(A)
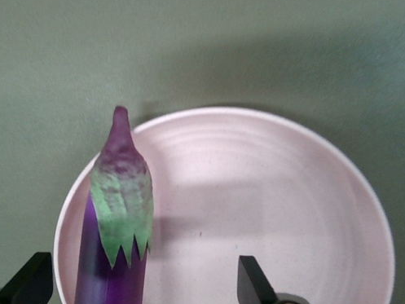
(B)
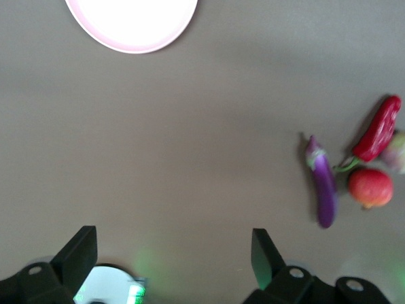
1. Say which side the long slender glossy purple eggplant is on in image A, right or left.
left
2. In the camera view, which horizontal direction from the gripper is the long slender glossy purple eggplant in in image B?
right
